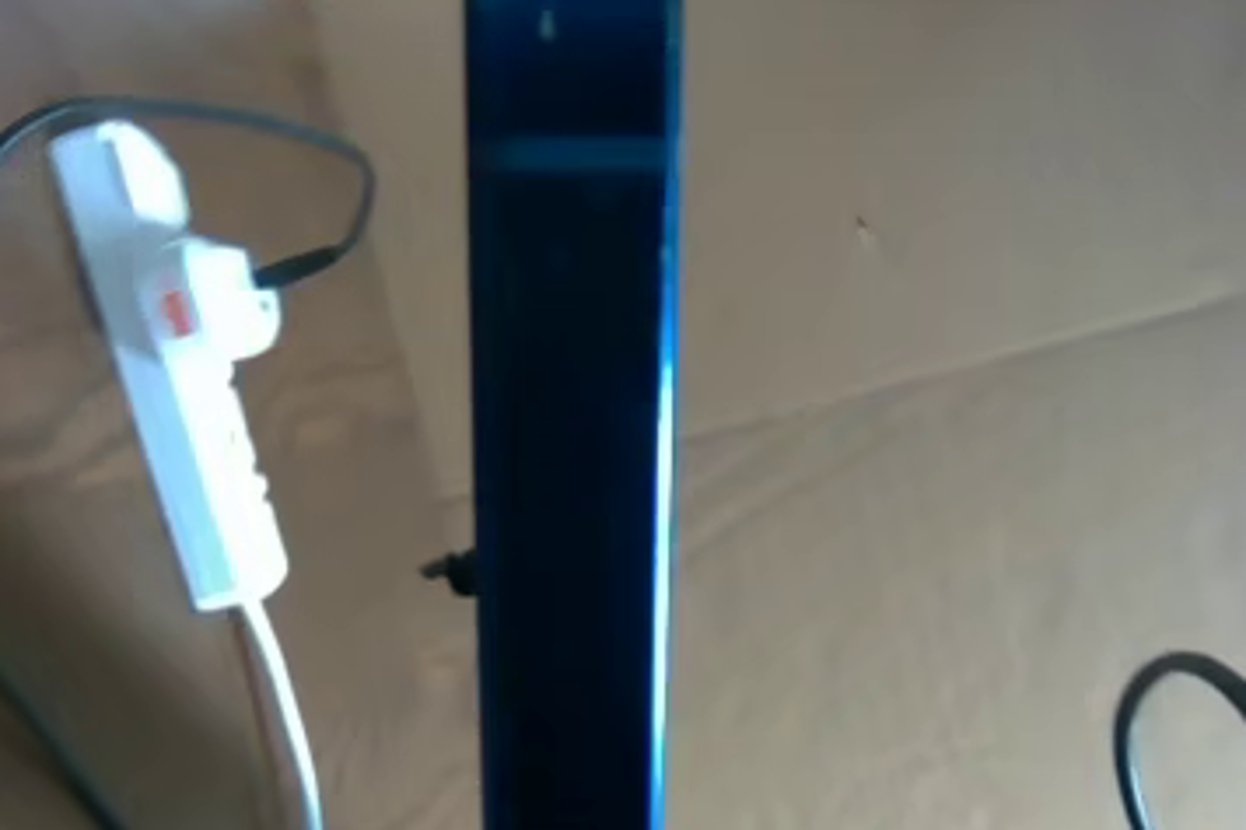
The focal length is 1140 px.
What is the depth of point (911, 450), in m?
0.878
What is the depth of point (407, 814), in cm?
70.9
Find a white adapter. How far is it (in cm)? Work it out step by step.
Pixel: (187, 316)
Edge pixels: (126, 125), (279, 583)
Apparent span = √((279 − 126)² + (583 − 125)²) = 483 px
Real span ≈ 20.6 cm
Distance = focal length × real span ÷ apparent span = 1140 × 20.6 ÷ 483 = 48.6 cm
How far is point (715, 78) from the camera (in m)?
0.853
